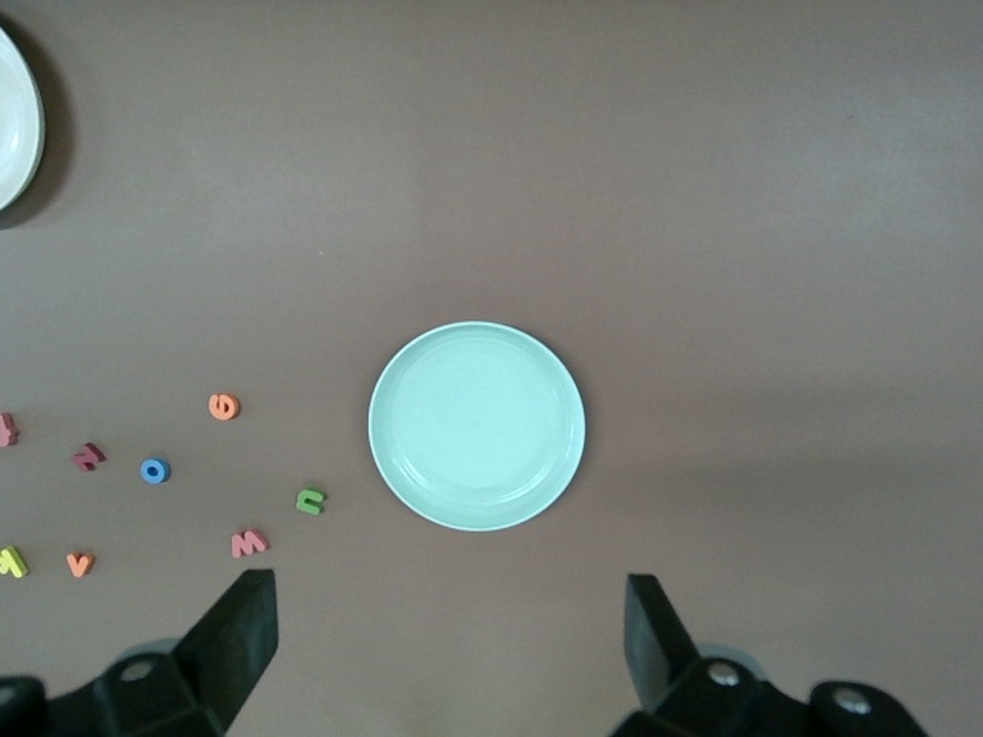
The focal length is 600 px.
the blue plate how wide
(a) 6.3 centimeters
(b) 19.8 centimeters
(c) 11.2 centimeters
b

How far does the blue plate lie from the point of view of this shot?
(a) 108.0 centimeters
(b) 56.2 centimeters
b

